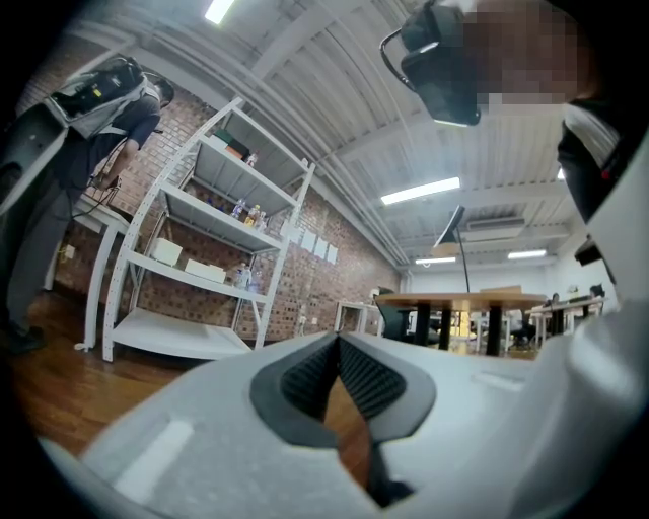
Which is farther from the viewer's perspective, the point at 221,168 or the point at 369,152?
the point at 369,152

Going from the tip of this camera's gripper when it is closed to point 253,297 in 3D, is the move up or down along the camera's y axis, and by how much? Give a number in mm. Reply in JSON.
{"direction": "down", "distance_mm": 194}

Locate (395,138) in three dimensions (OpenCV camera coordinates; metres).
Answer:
(0.798, -1.376, 1.400)

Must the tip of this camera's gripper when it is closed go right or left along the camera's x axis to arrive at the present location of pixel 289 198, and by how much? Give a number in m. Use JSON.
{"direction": "left", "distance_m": 0.290}

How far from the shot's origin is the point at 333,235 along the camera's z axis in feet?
7.731

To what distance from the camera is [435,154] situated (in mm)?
1608

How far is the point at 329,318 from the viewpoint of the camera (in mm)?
2167

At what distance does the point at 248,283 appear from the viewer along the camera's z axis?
1.014m

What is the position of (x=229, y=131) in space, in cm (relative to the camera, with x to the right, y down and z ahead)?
(-80.6, -105.8, 92.5)

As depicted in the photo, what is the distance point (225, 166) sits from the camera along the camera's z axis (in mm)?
878

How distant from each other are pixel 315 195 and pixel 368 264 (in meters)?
1.822

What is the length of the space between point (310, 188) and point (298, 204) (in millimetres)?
1062

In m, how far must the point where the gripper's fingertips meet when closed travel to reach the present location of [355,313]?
2.730

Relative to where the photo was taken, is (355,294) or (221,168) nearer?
(221,168)

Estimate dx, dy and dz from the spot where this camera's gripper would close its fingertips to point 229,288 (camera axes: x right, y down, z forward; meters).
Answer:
(-0.556, 0.120, 0.663)

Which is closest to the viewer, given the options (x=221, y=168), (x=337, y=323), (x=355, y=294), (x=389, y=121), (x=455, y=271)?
(x=221, y=168)

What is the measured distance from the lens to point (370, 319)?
280.0 cm

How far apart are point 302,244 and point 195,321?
140.0cm

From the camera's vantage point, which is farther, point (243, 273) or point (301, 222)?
point (301, 222)

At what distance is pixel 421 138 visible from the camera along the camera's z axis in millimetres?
1467

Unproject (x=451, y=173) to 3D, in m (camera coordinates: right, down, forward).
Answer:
(1.922, -1.294, 1.776)

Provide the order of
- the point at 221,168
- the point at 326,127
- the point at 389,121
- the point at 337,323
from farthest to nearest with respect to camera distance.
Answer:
the point at 337,323 → the point at 326,127 → the point at 389,121 → the point at 221,168

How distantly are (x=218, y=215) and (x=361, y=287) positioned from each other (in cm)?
265.2

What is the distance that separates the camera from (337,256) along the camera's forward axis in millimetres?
2396

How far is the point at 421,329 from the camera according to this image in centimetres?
57.5

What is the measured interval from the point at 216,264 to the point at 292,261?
2.727ft

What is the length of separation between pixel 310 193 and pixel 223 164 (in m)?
1.325
